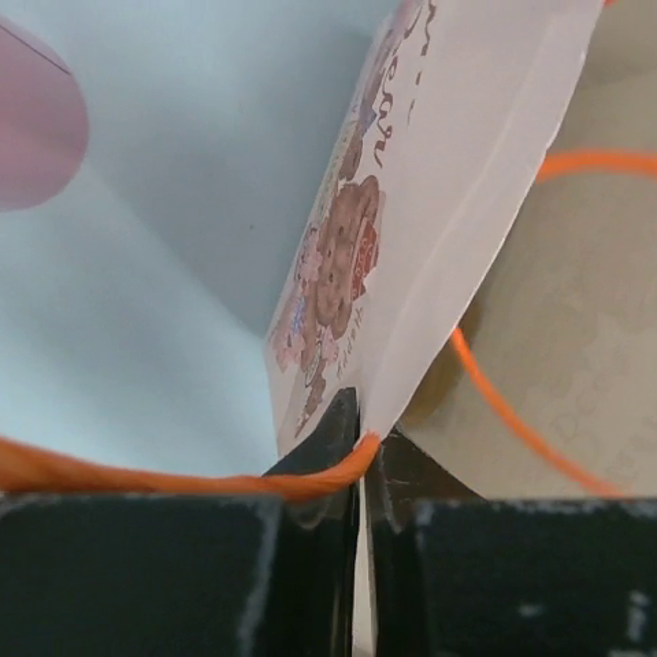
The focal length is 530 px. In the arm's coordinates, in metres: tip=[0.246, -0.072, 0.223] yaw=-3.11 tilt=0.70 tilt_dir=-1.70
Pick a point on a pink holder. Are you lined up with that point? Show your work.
Pink holder: at (6, 123)
Spot straight below the gripper: (323, 295)
Offset right in the image ≈ -0.139 m
Offset up in the image ≈ 0.090 m
Image right, in the arm's axes = (cos(yaw), sin(yaw)) = (cos(-3.11), sin(-3.11)) = (-1.000, -0.032)
Image up, in the arm's axes = (-sin(yaw), cos(yaw)) = (0.032, -1.000)
Move = offset right × image right + offset up × image up = -0.139 × (-1.000, -0.032) + 0.090 × (0.032, -1.000) = (0.142, -0.086) m
Target = tip + move = (0.246, -0.072) + (0.142, -0.086) = (0.388, -0.158) m
Length of the move = √(0.142² + (-0.086)²) = 0.166 m
Lined up (within 0.02 m)? 0.166 ≥ 0.02, so no
